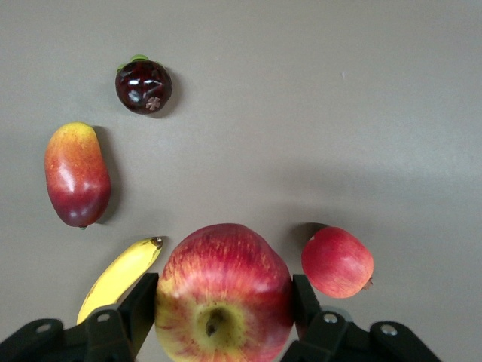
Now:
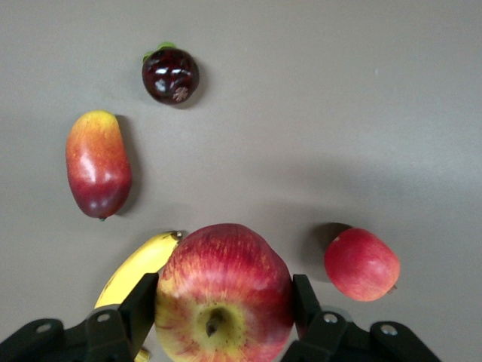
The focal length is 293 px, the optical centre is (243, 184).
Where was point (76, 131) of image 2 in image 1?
[53, 143]
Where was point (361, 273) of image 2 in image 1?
[335, 270]
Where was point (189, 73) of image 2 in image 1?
[160, 83]
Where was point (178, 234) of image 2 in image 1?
[158, 239]
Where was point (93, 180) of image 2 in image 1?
[71, 190]
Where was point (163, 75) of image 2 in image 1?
[135, 85]
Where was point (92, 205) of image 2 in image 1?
[72, 214]
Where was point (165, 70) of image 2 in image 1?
[137, 81]
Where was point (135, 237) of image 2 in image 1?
[117, 244]
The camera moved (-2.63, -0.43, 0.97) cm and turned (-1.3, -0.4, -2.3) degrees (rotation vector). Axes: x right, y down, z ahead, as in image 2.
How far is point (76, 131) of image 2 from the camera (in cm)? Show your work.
Same point in image 1: (53, 143)
Lens distortion: small
Corrected for the turn = (53, 143) rotated by (1.3, 0.4, 2.3) degrees = (57, 129)
Shift in x = 57 - 76 = -19 px
Pixels from centre = 57 - 243 = -186 px
Depth = (focal length * move right - pixels from centre * move ahead) / shift = (293 * (-2.63) - (-186) * 0.97) / (-19) = (-770.59 - (-180.42)) / (-19) = -590.17 / (-19) = 31.1 cm
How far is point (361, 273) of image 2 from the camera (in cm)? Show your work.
Same point in image 1: (335, 270)
Lens distortion: small
Corrected for the turn = (335, 270) rotated by (1.3, 0.4, 2.3) degrees = (333, 267)
Shift in x = 333 - 361 = -28 px
Pixels from centre = 333 - 243 = 90 px
Depth = (focal length * move right - pixels from centre * move ahead) / shift = (293 * (-2.63) - 90 * 0.97) / (-28) = (-770.59 - 87.3) / (-28) = -857.89 / (-28) = 30.6 cm
